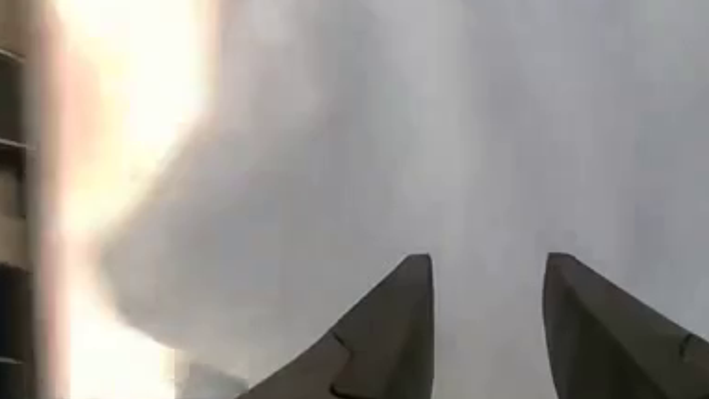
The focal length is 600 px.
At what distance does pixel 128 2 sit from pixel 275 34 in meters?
0.084

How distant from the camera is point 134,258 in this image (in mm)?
236

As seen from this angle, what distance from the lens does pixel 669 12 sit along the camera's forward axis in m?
0.154

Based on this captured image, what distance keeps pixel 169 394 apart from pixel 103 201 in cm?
8.3

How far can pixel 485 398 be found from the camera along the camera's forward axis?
163 millimetres

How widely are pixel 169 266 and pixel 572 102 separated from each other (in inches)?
5.97

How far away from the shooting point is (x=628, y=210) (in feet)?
0.496

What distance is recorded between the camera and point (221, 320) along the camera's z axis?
0.211 m

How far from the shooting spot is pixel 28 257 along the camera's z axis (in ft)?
0.872

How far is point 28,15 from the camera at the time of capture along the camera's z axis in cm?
29.6

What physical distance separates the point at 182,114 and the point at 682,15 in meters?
0.177

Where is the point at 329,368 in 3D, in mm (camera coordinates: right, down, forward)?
(-2, 18, 66)

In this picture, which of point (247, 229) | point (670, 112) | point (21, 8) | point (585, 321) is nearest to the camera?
point (585, 321)

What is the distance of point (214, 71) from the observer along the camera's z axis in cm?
23.4

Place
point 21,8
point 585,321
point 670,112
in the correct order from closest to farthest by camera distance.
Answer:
point 585,321, point 670,112, point 21,8

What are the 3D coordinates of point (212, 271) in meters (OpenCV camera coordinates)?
(-0.048, 0.025, 0.217)

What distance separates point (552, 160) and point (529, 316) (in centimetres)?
4.4

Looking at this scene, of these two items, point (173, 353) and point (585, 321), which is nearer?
point (585, 321)

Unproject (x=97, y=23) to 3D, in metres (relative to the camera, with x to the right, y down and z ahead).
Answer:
(-0.111, -0.077, 0.274)

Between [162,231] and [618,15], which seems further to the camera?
[162,231]

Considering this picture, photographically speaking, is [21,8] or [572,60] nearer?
[572,60]

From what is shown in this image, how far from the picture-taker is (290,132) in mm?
211

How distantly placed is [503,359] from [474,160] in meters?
0.057
